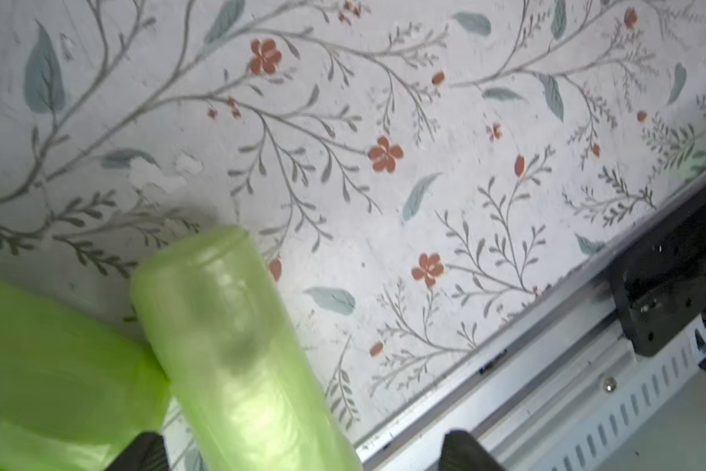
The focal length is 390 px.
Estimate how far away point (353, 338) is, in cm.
20.6
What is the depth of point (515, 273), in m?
0.24
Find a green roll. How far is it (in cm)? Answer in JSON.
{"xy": [276, 448], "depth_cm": 14.5}
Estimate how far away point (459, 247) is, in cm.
22.2
